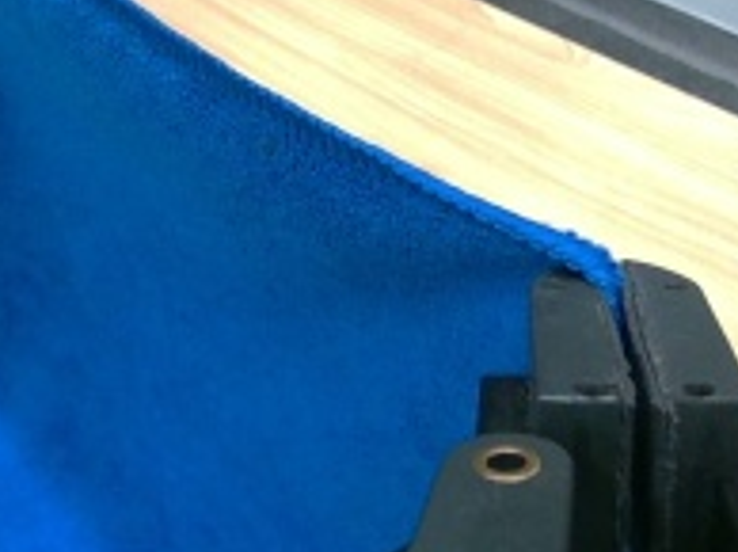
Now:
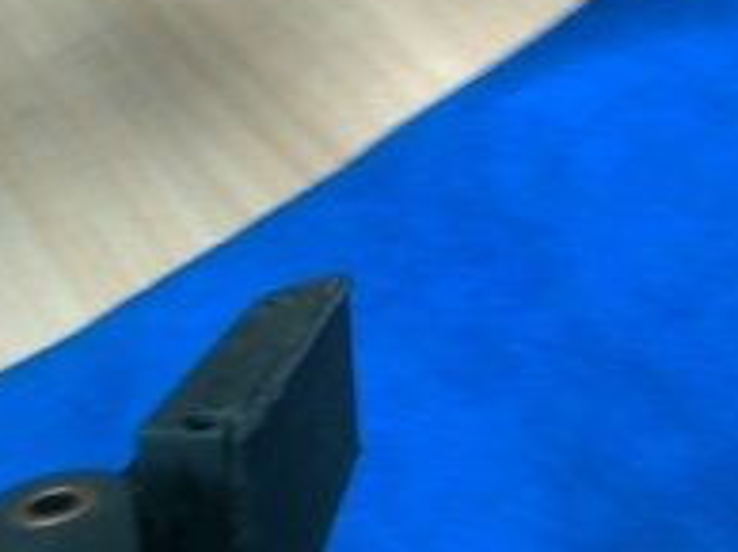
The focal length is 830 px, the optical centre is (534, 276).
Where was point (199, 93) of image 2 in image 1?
out of view
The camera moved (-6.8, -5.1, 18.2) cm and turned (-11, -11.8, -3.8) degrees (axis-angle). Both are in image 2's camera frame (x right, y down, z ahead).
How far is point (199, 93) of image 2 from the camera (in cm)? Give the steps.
Match in image 1: out of view, so can't triangulate
Depth by eye ≈ 25.3 cm
